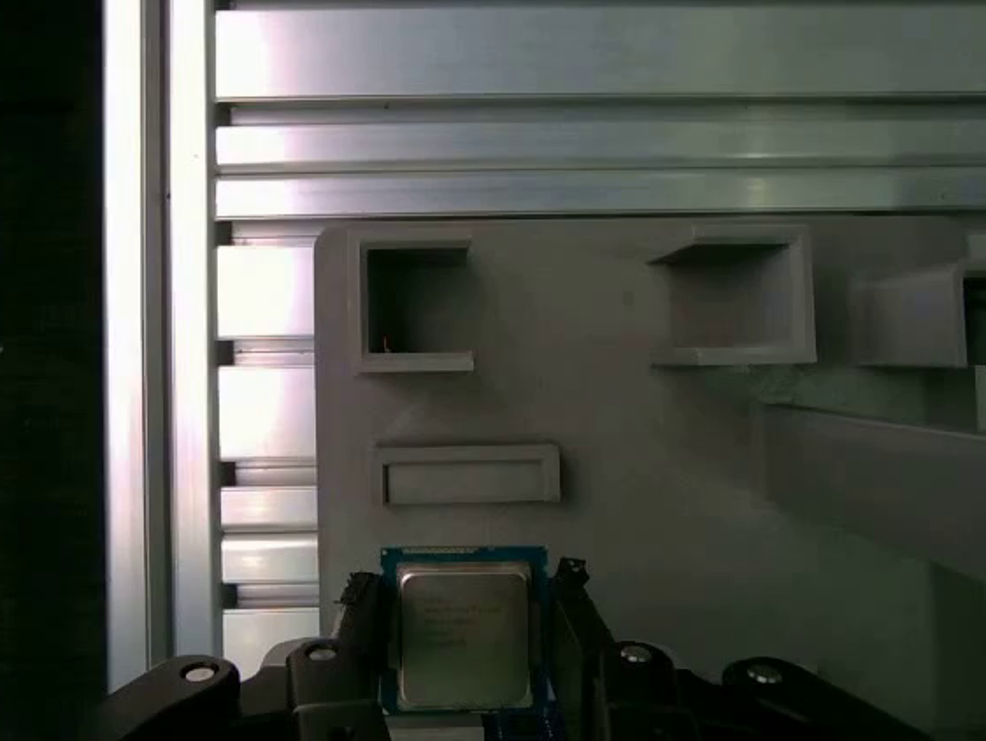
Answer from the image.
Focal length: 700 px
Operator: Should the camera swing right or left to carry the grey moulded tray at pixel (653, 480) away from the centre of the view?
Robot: Left
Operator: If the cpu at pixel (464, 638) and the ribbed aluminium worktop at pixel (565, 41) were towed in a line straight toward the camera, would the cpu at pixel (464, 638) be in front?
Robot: Yes
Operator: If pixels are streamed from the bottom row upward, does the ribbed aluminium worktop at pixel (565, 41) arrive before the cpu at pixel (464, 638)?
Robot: No
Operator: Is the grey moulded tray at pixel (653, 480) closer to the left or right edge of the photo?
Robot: Right
